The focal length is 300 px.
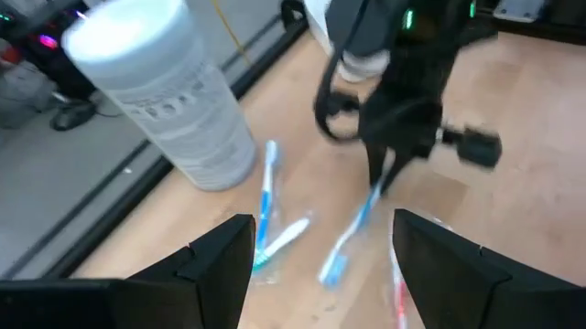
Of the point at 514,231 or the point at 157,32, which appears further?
the point at 514,231

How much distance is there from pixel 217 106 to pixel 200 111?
22 mm

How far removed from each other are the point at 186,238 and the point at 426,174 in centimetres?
30.0

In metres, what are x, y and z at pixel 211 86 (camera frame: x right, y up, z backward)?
(-0.081, 0.079, -0.287)

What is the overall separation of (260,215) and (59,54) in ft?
7.547

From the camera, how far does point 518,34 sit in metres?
0.442

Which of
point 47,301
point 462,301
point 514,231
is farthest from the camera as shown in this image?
point 514,231

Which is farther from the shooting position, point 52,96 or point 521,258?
point 52,96

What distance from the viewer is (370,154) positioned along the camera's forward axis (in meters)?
0.313

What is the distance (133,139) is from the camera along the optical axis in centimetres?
178.0

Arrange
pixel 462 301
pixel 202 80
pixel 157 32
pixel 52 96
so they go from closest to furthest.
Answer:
pixel 462 301 < pixel 157 32 < pixel 202 80 < pixel 52 96

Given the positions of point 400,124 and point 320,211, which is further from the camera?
point 320,211

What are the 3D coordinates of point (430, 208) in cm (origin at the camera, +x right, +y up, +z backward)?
(14.9, -4.6, -32.5)

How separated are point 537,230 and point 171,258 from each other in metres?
0.354

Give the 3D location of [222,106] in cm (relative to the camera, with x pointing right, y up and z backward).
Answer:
(-7.5, 6.4, -30.9)

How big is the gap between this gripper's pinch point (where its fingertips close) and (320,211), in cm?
24.4

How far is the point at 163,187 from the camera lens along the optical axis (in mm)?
414

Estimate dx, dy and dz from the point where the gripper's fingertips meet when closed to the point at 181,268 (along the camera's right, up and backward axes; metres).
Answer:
(-0.034, -0.003, 0.046)

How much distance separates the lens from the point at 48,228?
1.555 m

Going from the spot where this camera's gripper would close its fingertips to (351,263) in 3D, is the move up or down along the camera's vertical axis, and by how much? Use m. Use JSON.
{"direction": "down", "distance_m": 0.082}

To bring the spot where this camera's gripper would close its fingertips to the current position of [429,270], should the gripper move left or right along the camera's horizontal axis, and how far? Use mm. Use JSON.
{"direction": "right", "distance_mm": 27}

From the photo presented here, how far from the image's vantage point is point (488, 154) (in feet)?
0.806

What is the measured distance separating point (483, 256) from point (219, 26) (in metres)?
2.500

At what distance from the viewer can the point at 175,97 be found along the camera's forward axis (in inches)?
10.20

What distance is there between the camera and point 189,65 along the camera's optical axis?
0.835ft

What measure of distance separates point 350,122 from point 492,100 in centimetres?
18.7

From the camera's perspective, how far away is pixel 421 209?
1.074 feet
